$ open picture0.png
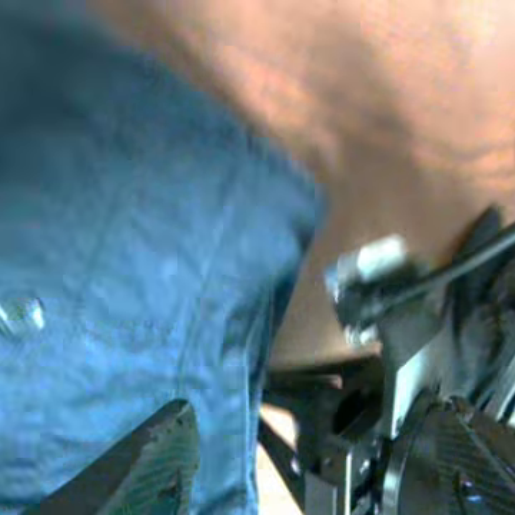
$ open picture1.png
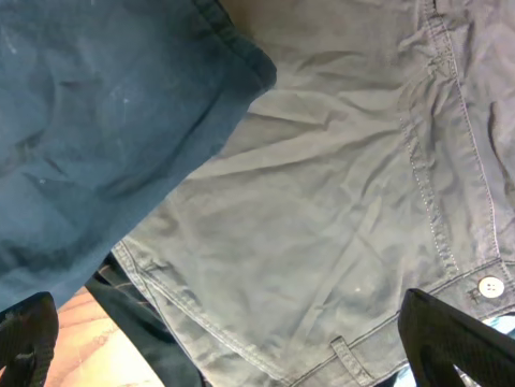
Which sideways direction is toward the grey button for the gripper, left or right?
right
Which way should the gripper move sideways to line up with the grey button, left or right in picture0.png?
left
